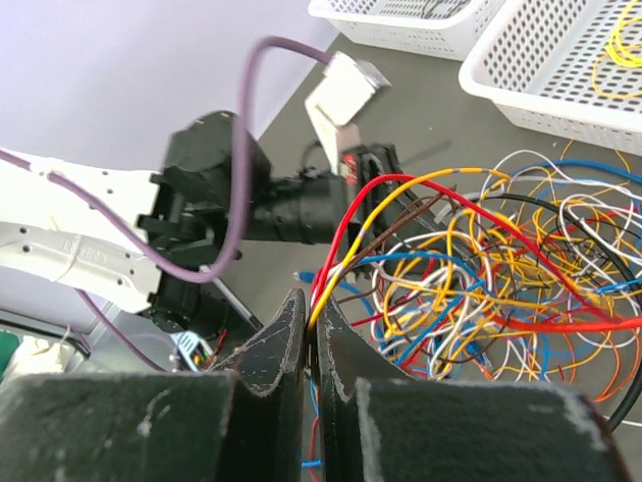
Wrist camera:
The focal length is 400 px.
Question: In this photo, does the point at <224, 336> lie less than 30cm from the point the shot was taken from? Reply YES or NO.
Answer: NO.

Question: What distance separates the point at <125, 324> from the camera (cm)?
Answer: 78cm, roughly.

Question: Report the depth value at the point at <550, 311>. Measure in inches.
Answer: Its depth is about 15in.

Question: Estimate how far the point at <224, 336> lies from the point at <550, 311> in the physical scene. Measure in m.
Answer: Straight line: 0.44m.

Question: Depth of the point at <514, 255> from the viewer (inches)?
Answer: 16in, roughly.

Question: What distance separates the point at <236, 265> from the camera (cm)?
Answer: I'd say 68cm.

